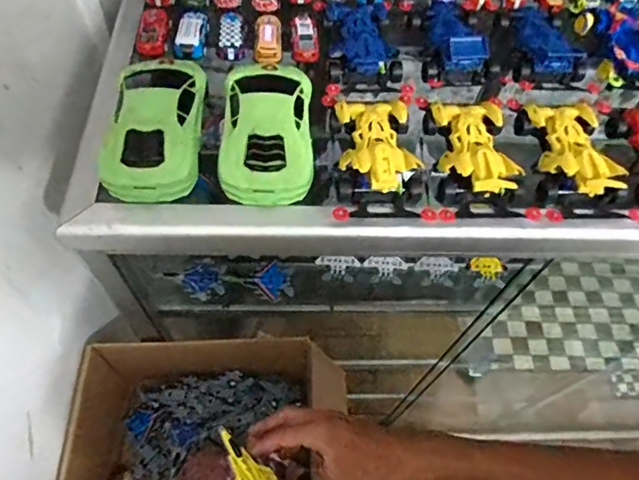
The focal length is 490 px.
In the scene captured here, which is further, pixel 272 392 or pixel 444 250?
pixel 272 392

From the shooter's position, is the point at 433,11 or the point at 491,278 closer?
the point at 433,11

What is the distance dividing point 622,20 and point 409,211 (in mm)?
358

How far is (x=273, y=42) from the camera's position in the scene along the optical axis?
0.508 metres

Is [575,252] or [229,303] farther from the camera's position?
[229,303]

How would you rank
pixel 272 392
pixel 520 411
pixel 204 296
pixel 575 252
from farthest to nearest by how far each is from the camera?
pixel 520 411, pixel 272 392, pixel 204 296, pixel 575 252

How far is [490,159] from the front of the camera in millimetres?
422

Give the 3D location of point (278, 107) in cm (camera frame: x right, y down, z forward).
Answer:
(-3.6, -11.7, 43.0)

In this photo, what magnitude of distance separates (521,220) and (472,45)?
0.194 m

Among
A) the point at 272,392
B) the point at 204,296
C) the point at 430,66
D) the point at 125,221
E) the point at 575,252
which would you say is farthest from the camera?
the point at 272,392

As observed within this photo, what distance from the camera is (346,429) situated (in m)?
0.429

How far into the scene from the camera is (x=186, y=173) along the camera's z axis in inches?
15.98

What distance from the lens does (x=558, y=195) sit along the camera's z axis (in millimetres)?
435

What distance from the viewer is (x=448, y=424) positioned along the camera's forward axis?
1299 mm

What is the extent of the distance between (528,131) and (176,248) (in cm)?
35.0

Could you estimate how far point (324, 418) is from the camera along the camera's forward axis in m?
0.442

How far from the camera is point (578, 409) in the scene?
4.422ft

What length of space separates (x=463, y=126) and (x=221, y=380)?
0.478 metres

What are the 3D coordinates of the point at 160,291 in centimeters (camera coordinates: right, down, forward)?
(-20.5, 6.7, 62.7)

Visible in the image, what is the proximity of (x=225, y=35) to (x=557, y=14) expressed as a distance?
38.7cm

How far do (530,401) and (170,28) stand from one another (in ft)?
3.892

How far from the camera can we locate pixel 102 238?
405 millimetres

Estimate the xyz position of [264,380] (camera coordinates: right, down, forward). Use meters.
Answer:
(-0.082, 0.207, 0.719)
